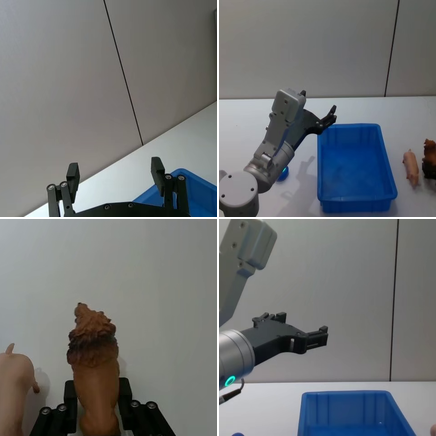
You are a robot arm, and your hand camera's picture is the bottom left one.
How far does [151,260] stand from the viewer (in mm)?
271

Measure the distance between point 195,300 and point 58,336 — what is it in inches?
5.46

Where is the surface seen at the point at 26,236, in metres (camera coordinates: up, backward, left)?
(0.114, -0.290, 0.103)

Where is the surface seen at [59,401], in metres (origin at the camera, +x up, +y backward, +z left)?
(-0.058, -0.181, 0.038)

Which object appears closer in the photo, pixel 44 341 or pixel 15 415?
pixel 15 415

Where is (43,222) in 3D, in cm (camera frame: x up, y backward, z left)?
(13.9, -30.7, 8.7)

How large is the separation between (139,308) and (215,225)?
172mm

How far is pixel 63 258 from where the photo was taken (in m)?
0.270

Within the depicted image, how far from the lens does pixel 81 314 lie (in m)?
0.150

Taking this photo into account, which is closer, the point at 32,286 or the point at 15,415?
the point at 15,415

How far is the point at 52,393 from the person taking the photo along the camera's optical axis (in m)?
0.185

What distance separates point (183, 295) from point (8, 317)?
174 millimetres

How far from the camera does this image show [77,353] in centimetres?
14.5

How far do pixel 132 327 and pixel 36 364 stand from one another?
3.62 inches

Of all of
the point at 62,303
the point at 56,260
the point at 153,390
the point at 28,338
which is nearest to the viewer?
the point at 153,390

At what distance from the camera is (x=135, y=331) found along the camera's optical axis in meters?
0.219

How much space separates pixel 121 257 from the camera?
10.78 inches

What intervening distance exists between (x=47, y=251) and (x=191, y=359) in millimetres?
197

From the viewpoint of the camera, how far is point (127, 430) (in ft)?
0.492

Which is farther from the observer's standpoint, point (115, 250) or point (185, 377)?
point (115, 250)

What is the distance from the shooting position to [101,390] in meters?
0.144

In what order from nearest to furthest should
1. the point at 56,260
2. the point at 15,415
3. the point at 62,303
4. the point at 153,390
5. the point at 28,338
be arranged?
the point at 15,415
the point at 153,390
the point at 28,338
the point at 62,303
the point at 56,260

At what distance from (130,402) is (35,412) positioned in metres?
0.076
